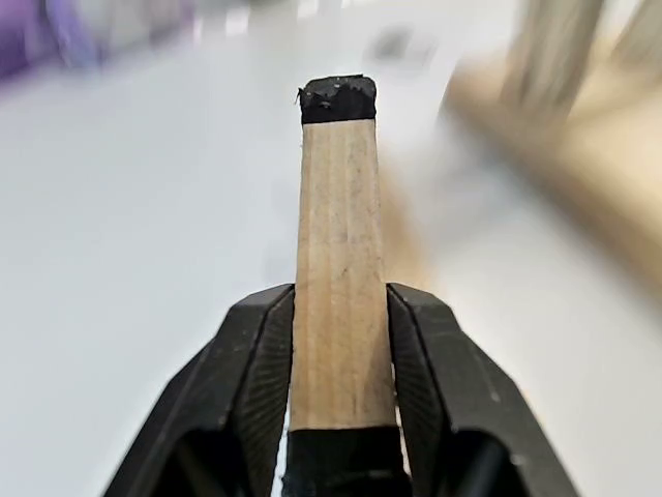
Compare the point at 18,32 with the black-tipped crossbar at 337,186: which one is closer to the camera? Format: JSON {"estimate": "black-tipped crossbar at 337,186"}
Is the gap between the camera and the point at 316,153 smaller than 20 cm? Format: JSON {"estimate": true}
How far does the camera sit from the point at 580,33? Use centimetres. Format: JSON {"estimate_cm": 14}
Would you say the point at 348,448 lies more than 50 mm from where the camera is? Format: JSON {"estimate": true}
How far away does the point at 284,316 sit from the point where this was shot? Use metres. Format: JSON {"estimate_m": 0.08}
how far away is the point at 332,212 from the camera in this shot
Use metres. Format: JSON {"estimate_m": 0.10}
